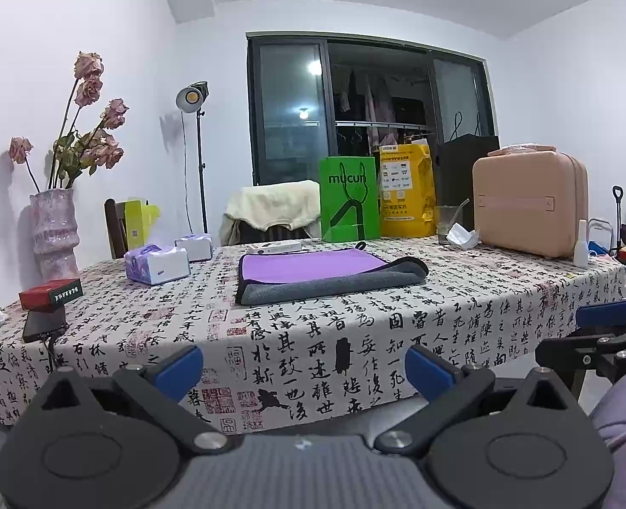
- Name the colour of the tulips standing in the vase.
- They're roses, in dusty pink
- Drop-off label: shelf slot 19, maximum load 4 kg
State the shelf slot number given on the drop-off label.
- Slot 19
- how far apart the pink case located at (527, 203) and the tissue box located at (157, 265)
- Roughly 80.2 centimeters in a straight line.
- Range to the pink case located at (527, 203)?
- Maybe 59.6 centimeters.
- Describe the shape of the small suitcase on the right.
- Boxy with rounded corners
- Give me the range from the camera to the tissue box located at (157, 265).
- Roughly 56.9 centimeters.
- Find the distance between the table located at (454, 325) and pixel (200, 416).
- Looks like 33.7 centimeters.
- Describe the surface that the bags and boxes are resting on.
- They are on a table covered with a white cloth printed with Chinese calligraphy.
